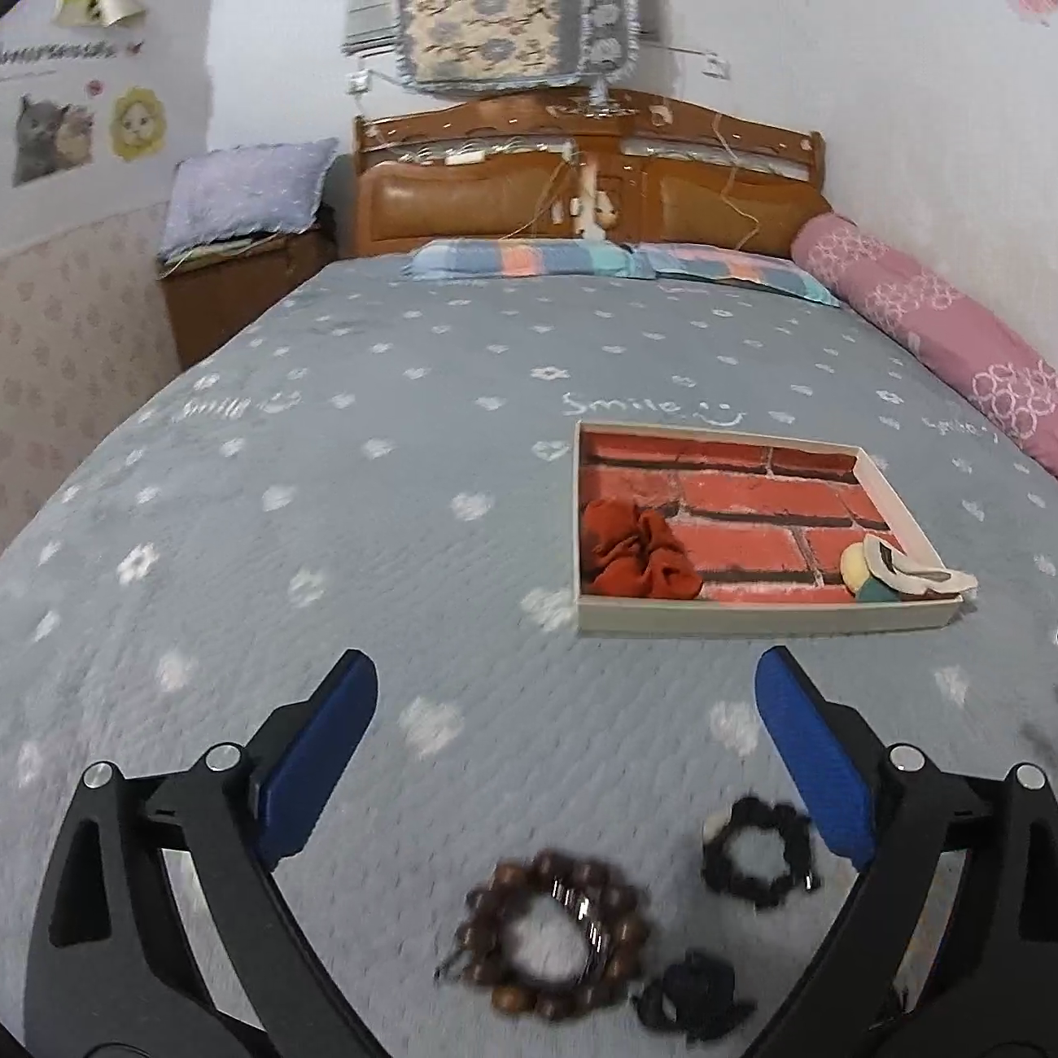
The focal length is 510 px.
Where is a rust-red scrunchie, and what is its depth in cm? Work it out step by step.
Location: (637, 550)
Opposite edges: (580, 546), (683, 551)
Span in pixels = sqrt((683 - 580)**2 + (551 - 546)**2) = 103 px
True span ~ 7.8 cm
Distance = focal length * true span / span in pixels = 510 * 7.8 / 103 = 38.6 cm
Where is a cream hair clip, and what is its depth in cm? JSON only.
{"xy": [910, 570], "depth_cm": 34.9}
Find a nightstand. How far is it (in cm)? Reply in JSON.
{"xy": [238, 286], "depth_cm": 132.2}
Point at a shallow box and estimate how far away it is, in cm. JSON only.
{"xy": [759, 625], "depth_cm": 32.9}
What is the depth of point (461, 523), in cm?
42.7
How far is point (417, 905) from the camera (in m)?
0.19
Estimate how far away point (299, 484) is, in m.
0.46
